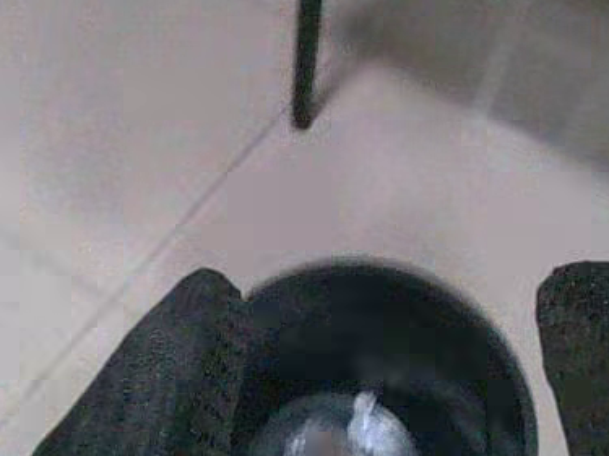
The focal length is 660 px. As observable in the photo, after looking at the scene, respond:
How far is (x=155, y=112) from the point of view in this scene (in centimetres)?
90.3

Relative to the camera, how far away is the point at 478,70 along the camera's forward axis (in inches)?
38.61

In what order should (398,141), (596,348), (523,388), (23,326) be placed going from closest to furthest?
(596,348) < (523,388) < (23,326) < (398,141)

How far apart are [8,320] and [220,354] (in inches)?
29.13

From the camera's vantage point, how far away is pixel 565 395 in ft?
0.30

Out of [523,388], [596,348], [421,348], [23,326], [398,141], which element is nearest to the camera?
[596,348]

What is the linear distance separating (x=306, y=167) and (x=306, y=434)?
35.8 centimetres

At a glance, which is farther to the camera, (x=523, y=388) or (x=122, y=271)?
(x=122, y=271)

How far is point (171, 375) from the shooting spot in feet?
0.23

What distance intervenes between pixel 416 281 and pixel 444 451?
0.652 feet

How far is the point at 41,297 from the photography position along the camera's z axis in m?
0.76

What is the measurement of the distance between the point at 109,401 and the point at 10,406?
70.0 cm

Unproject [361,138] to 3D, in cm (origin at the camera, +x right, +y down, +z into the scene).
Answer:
(8.0, -12.0, 90.2)

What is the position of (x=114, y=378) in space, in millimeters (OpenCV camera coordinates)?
(-21, 17, 74)

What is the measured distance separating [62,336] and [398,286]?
1.342 feet

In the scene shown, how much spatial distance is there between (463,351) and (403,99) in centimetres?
50.4

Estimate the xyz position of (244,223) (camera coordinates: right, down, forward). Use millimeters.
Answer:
(-72, -5, 824)

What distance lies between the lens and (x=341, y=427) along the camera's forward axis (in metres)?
0.66

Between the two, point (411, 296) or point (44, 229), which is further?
point (44, 229)

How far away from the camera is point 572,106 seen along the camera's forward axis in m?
0.95

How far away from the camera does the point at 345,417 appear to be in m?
0.67

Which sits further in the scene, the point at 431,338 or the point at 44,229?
the point at 44,229

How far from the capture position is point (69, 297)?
758 millimetres
